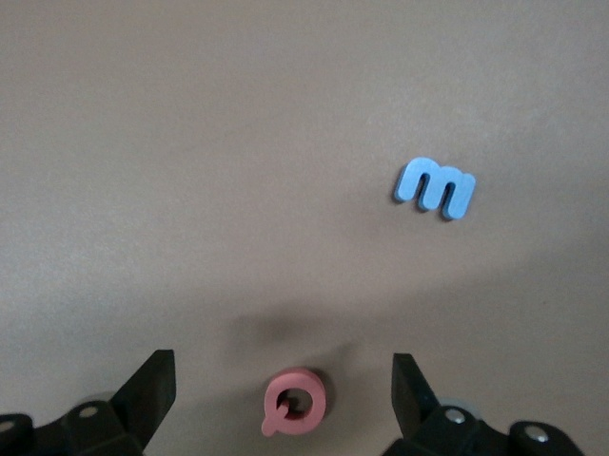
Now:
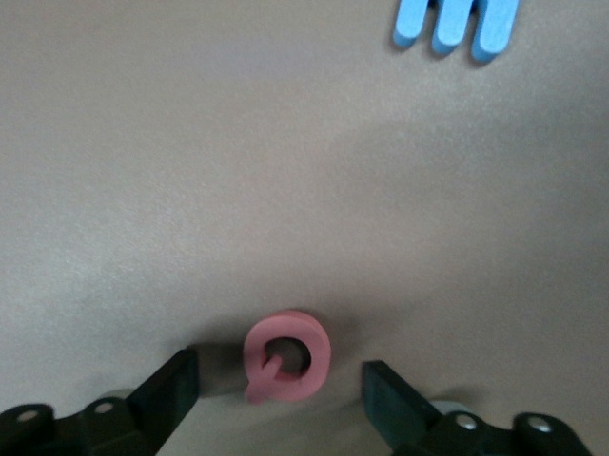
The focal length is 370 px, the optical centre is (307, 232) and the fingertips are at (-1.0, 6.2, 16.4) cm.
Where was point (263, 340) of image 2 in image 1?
[279, 390]
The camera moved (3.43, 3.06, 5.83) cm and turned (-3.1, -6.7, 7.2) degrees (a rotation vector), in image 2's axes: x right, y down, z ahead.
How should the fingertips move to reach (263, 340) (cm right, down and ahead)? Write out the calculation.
Same point in image 1: (279, 390)
Lens distortion: small
Without the rotation = (279, 390) rotated by (3.1, 6.7, -7.2) degrees = (341, 367)
Disparity in x = 341 − 263 = 78 px
Pixels from centre = 341 − 307 = 34 px
Depth = (focal length × move right − pixels from centre × move ahead) / disparity = (370 × 3.43 − 34 × 5.83) / 78 = (1269.1 − 198.22) / 78 = 1070.88 / 78 = 13.7 cm
Right of the camera = (x − centre x) × depth / focal length = (263 − 307) × 13.7 / 370 = -1.6 cm
Down from the camera = (y − centre y) × depth / focal length = (340 − 232) × 13.7 / 370 = 4.0 cm
From the fingertips = (right, down, depth) − fingertips = (-1.6, 4.0, 13.7) − (-1.0, 6.2, 16.4) = (-0.6, -2.2, -2.7) cm
Between the fingers? no
